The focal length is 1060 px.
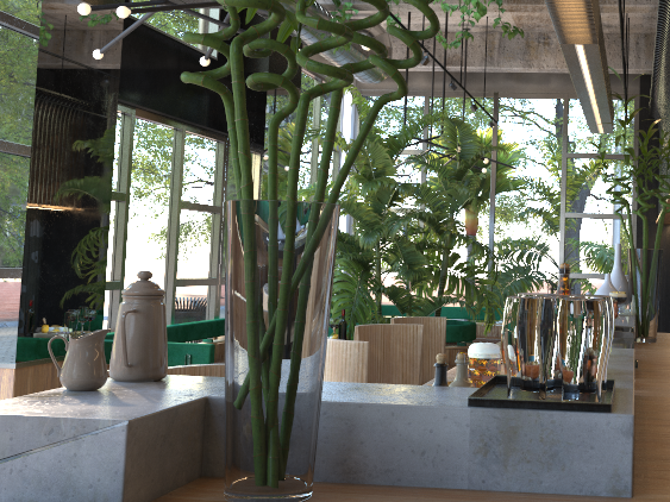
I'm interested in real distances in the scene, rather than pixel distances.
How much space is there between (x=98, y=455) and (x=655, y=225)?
41.0ft

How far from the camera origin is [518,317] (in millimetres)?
2036

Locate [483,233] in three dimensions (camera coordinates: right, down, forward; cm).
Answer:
(201, -23, 1434)

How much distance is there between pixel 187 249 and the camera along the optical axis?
1020cm

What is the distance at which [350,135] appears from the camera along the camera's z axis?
14.6m

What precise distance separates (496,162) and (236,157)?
11.5m

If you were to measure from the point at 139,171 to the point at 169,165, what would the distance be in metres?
0.56

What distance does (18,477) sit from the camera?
1.89m

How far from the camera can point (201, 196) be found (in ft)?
34.3

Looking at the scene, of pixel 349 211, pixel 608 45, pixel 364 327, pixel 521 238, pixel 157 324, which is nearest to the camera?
pixel 157 324

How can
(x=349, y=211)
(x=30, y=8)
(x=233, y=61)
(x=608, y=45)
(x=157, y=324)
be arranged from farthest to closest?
(x=608, y=45)
(x=349, y=211)
(x=30, y=8)
(x=157, y=324)
(x=233, y=61)

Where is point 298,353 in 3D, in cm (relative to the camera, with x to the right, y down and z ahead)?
(-6, 17, 187)

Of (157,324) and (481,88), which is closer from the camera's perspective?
(157,324)

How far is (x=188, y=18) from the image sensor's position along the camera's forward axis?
9.78 metres

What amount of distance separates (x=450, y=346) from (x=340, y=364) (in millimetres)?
5773

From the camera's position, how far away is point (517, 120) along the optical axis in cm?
1424

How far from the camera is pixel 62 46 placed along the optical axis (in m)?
7.12

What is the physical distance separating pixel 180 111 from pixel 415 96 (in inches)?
225

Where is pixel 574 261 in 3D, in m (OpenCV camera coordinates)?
(3.19, 0.15, 13.99)

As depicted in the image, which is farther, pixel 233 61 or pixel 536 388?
pixel 536 388

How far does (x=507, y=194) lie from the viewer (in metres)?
14.3

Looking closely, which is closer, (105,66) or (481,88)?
(105,66)

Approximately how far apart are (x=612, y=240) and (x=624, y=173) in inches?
36.7
